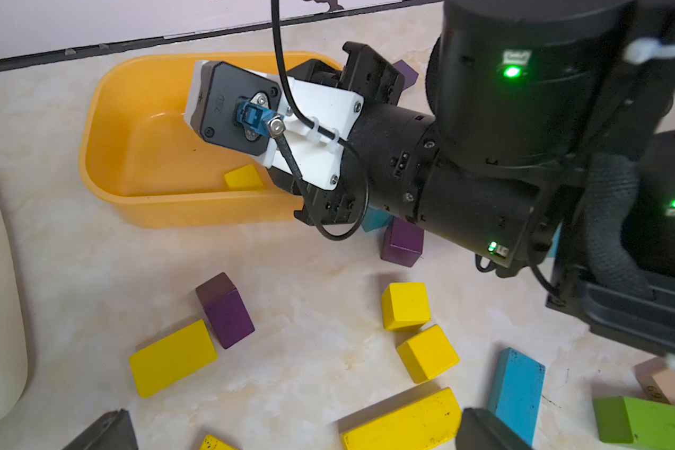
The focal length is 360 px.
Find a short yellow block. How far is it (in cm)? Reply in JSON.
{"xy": [240, 179], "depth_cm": 32.2}
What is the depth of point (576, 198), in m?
0.152
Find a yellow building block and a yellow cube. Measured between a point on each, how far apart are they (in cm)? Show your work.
Yellow building block: pixel (177, 355), depth ≈ 27.3 cm
Yellow cube: pixel (428, 355), depth ≈ 26.9 cm
Difference in the image plane ≈ 19.1 cm
Depth difference = 27.3 - 26.9 = 0.4 cm
Distance = √(difference in the image plane² + depth difference²) = √(19.1² + 0.4²) = 19.1 cm
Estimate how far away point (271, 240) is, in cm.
33.9
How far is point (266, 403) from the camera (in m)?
0.275
